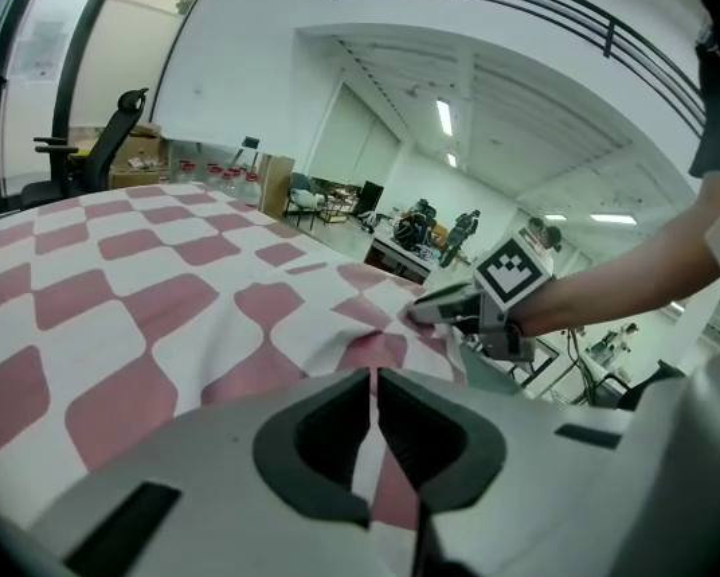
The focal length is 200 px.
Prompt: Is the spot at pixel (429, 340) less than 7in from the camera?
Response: no

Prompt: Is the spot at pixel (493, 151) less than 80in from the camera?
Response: no

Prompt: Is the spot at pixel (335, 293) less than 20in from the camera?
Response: yes

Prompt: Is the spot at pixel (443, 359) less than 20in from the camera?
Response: yes

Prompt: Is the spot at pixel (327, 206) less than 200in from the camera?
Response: yes

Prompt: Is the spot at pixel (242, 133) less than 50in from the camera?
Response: no

